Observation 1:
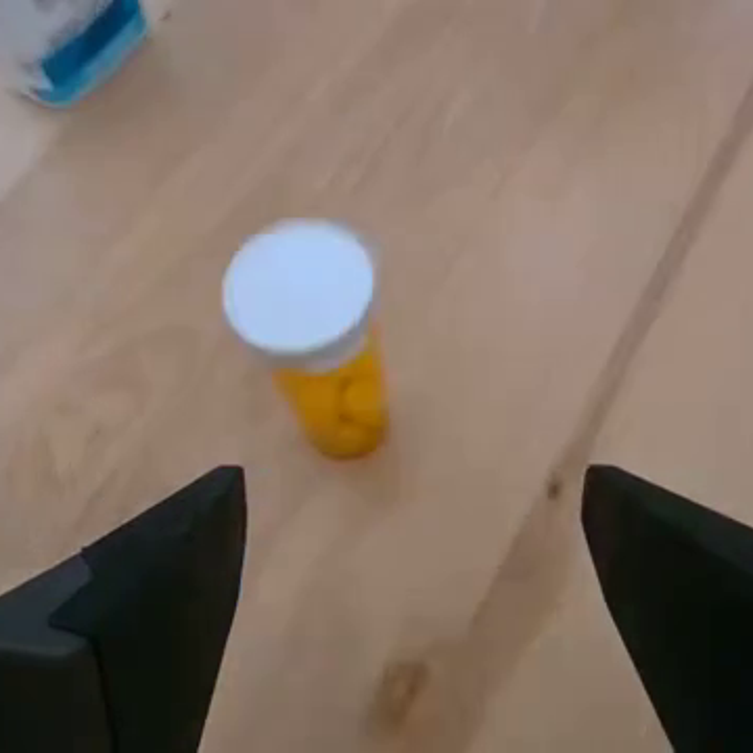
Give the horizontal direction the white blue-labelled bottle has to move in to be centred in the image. Right
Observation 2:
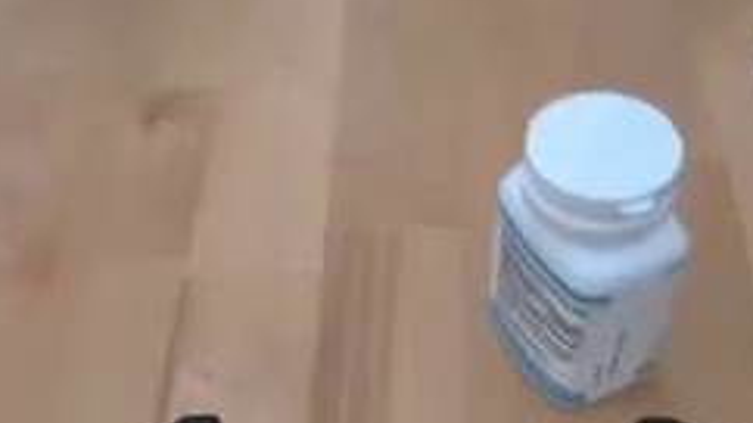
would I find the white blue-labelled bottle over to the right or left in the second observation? Right
